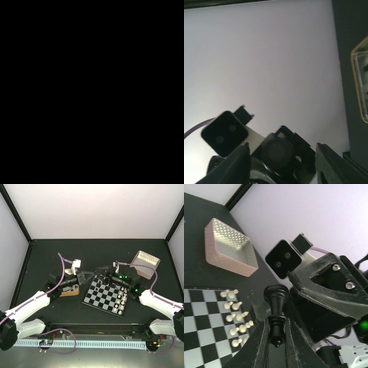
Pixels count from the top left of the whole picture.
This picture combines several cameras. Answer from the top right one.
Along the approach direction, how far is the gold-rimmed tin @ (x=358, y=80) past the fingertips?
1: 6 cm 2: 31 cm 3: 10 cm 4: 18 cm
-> 2
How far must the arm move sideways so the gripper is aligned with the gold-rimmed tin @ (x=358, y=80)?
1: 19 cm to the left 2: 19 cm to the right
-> 2
